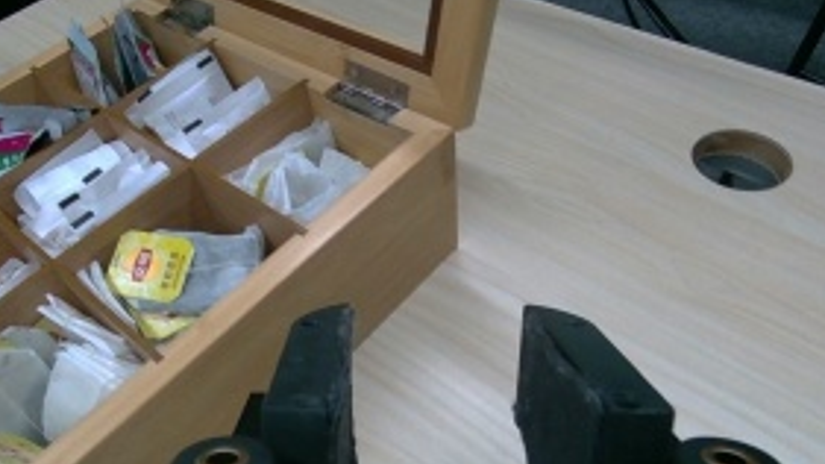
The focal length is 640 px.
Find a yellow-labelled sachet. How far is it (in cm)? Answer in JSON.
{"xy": [151, 262], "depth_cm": 25.5}
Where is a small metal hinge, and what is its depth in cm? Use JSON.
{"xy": [371, 92], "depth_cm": 28.7}
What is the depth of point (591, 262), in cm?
31.0
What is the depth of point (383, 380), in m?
0.284
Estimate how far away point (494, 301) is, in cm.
30.3
